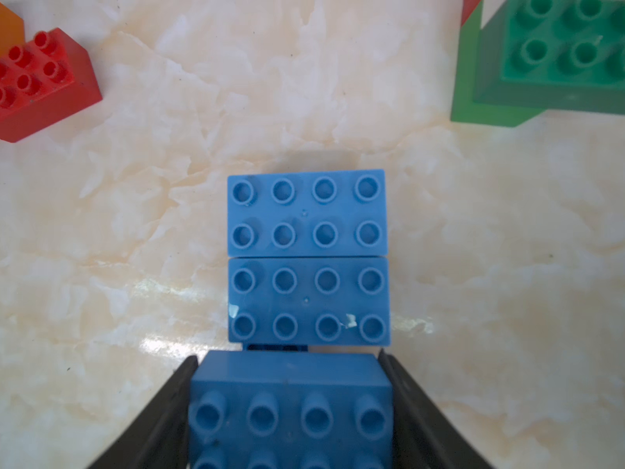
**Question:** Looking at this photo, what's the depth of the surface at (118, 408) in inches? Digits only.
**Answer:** 5.5

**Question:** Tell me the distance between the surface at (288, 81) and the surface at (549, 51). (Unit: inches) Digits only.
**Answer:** 4.4

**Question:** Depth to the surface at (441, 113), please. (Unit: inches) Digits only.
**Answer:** 5.7

